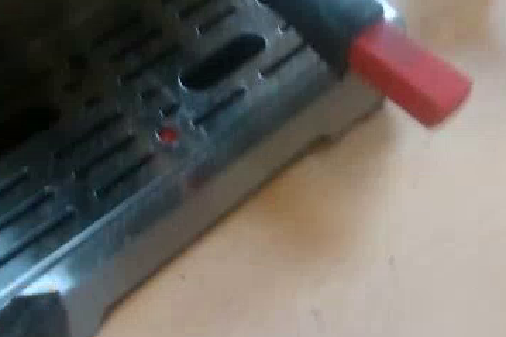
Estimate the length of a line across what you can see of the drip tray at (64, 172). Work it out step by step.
Real span ≈ 13.1 cm
Edges: (19, 56), (176, 251)
Span in the image = √((176 - 19)² + (251 - 56)²) = 250 px
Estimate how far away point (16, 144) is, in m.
0.408
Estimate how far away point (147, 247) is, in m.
0.396
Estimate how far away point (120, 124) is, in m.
0.421
